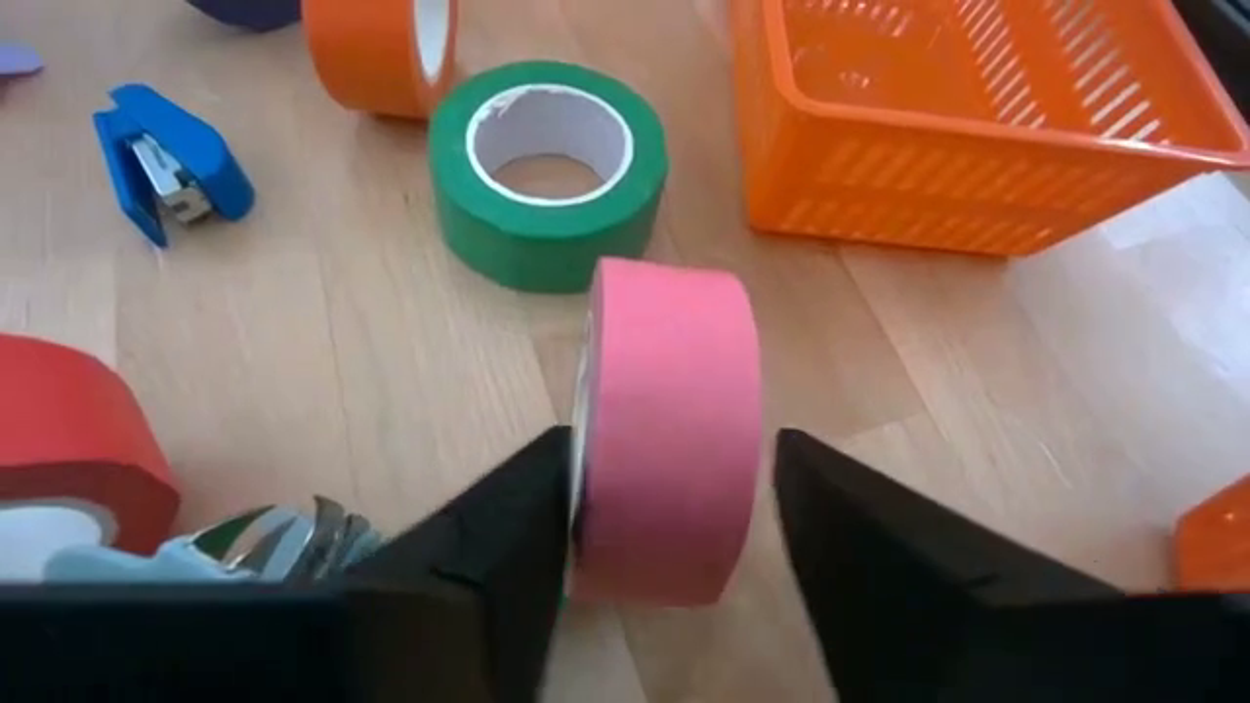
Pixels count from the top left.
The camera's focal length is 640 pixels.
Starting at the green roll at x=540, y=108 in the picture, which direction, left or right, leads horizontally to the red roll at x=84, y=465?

left

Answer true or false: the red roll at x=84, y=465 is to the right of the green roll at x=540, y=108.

false

